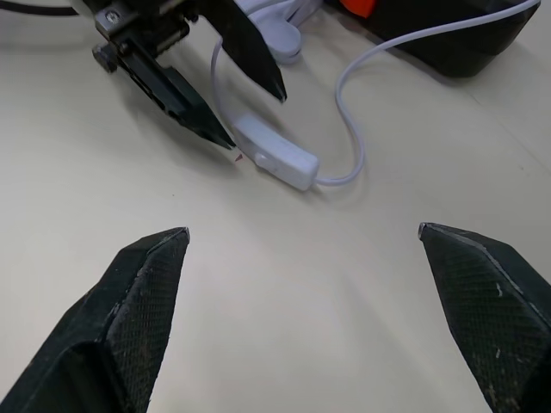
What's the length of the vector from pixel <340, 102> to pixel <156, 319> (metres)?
0.227
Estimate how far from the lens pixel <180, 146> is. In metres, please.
0.213
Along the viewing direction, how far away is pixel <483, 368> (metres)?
0.071
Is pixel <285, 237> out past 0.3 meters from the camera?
no
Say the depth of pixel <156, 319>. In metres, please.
0.076
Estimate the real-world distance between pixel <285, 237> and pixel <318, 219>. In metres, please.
0.026
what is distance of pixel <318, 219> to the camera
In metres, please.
0.212
